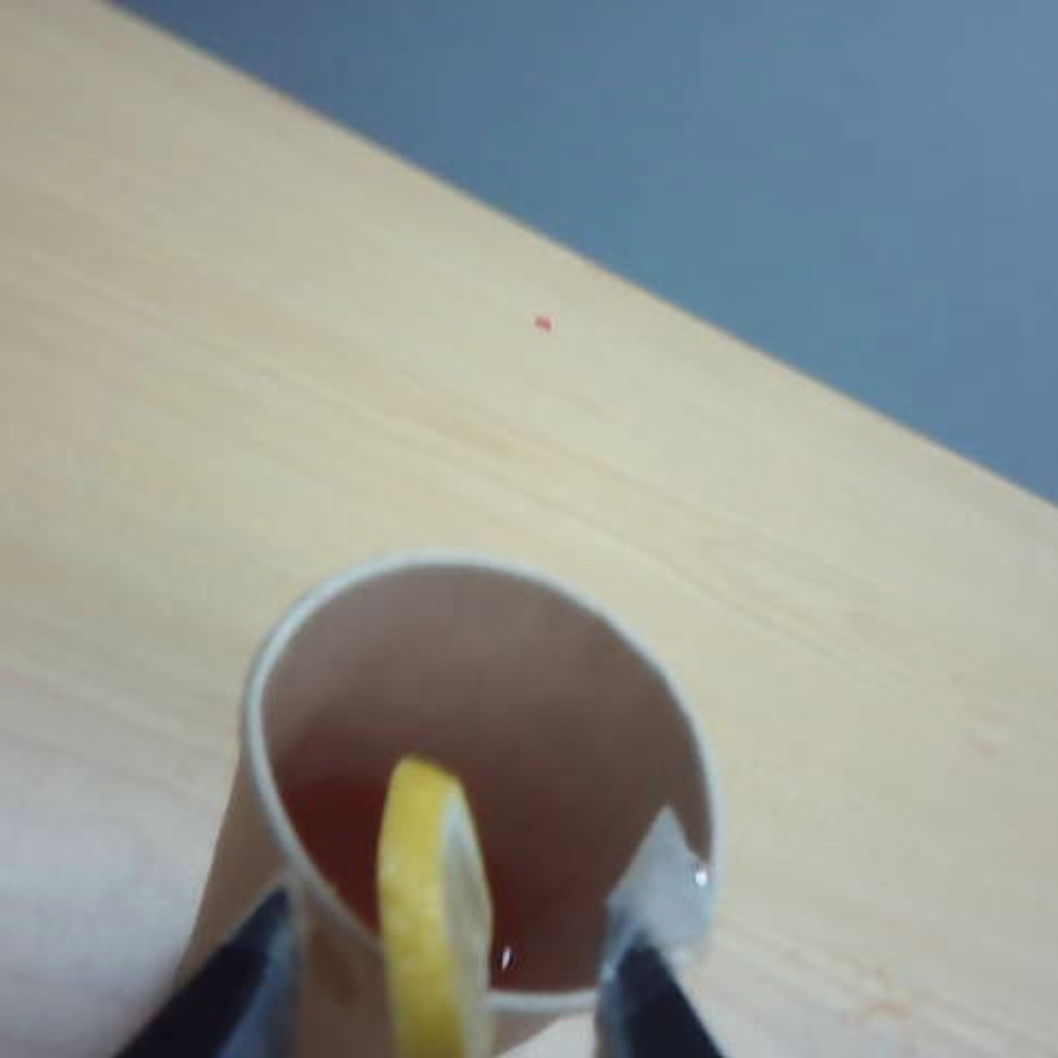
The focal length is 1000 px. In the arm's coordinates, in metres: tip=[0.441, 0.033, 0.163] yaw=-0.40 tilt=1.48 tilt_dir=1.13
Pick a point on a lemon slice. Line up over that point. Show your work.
Lemon slice: pixel (433, 904)
Going straight down, the gripper lands at: (439, 941)
Offset right in the image ≈ -0.001 m
Offset up in the image ≈ 0.003 m
Image right, in the arm's axes = (cos(yaw), sin(yaw)) = (cos(-0.40), sin(-0.40)) = (0.921, -0.389)
Image up, in the arm's axes = (-sin(yaw), cos(yaw)) = (0.389, 0.921)
Move = offset right · image right + offset up · image up = -0.001 · (0.921, -0.389) + 0.003 · (0.389, 0.921) = (0.000, 0.003) m
New position = tip + move = (0.441, 0.033) + (0.000, 0.003) = (0.441, 0.036) m
Length of the move = √(0.000² + 0.003²) = 0.003 m
Lined up before the move (within 0.02 m)? 0.003 < 0.02, so yes
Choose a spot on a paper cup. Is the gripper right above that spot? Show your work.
Paper cup: pixel (483, 752)
Going straight down, the gripper lands at: (439, 941)
Offset right in the image ≈ 0.022 m
Offset up in the image ≈ 0.077 m
Image right, in the arm's axes = (cos(yaw), sin(yaw)) = (cos(-0.40), sin(-0.40)) = (0.921, -0.389)
Image up, in the arm's axes = (-sin(yaw), cos(yaw)) = (0.389, 0.921)
Move = offset right · image right + offset up · image up = 0.022 · (0.921, -0.389) + 0.077 · (0.389, 0.921) = (0.050, 0.062) m
New position = tip + move = (0.441, 0.033) + (0.050, 0.062) = (0.491, 0.095) m
Length of the move = √(0.050² + 0.062²) = 0.080 m
Lined up (within 0.02 m)? 0.080 ≥ 0.02, so no
